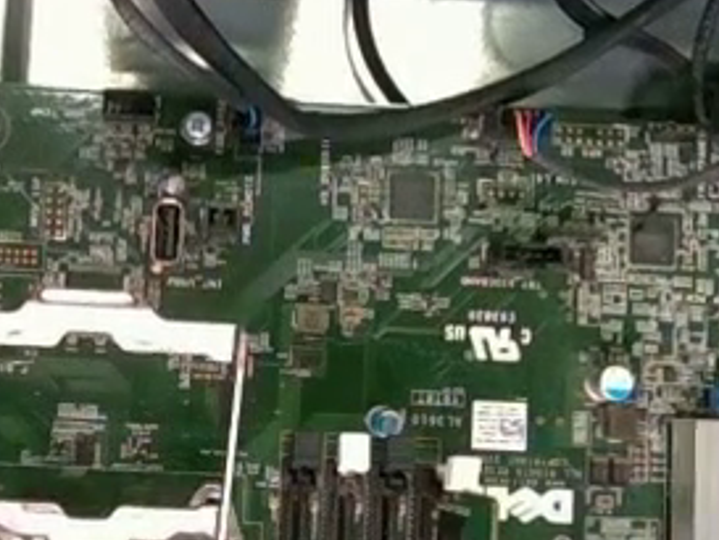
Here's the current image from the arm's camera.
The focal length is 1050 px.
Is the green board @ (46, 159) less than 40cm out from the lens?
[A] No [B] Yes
B
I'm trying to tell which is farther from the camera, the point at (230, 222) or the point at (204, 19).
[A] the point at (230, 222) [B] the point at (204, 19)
A
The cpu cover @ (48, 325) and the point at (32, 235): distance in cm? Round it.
2cm.
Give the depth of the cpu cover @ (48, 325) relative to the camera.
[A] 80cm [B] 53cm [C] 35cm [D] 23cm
D
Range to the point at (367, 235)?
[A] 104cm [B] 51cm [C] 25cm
C
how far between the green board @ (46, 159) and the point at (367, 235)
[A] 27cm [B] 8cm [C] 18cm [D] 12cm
B
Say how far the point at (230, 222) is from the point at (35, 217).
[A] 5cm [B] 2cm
A
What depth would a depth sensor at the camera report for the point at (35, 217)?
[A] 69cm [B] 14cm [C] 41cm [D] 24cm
D
